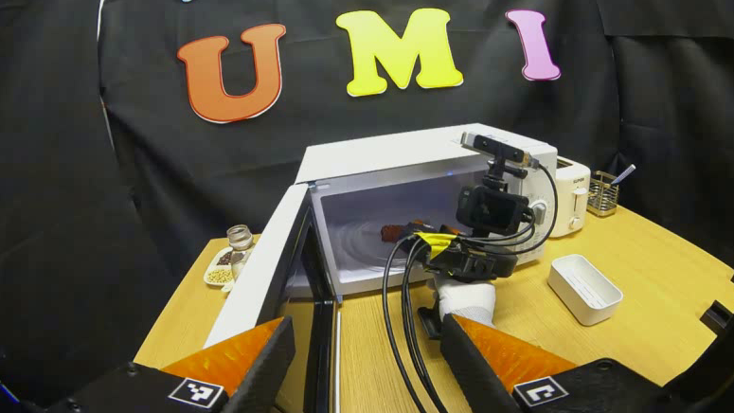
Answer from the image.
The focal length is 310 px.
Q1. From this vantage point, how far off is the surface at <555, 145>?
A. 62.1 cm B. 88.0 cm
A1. B.

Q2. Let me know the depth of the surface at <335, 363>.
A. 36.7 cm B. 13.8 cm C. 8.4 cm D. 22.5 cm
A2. A.

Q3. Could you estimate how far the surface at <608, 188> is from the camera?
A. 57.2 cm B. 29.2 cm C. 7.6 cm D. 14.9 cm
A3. A.

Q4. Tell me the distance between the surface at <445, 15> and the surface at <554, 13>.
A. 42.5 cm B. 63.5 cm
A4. A.

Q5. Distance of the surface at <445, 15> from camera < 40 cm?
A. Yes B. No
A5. B.

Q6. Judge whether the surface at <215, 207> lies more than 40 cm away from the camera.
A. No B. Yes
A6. B.

